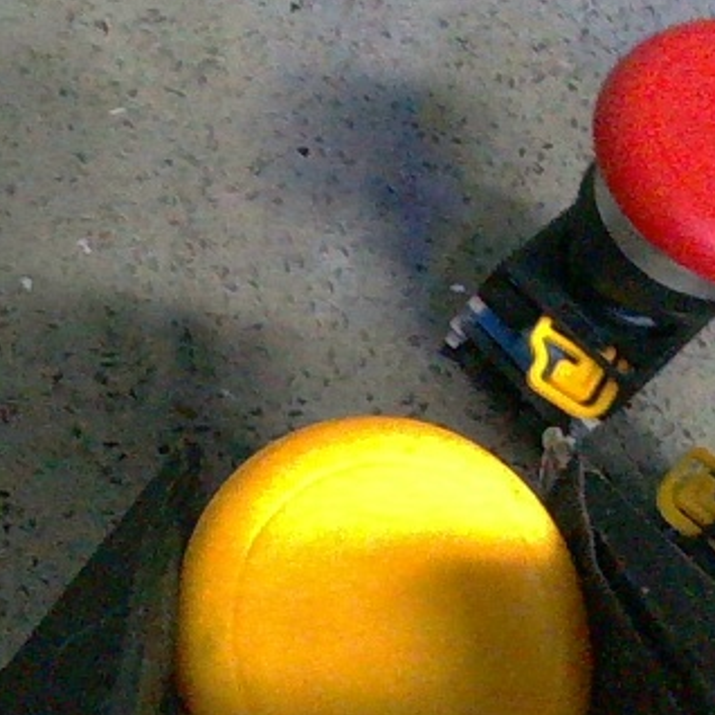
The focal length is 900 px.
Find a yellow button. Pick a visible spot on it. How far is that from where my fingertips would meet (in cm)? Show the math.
Where the fingertips would meet: at (363, 477), depth ≈ 10.2 cm
Yellow button: at (383, 650), depth ≈ 7.8 cm
Forward = object depth − fingertip depth = 7.8 − 10.2 = -2.4 cm
Right of the fingertips ≈ 0.0 cm
Down from the fingertips ≈ 1.0 cm
Distance = √(forward² + right² + down²) = √((-2.4)² + 0.0² + 1.0²) = 2.6 cm
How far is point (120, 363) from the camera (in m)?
0.17
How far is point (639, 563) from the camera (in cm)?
7.9
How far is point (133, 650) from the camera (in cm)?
7.1
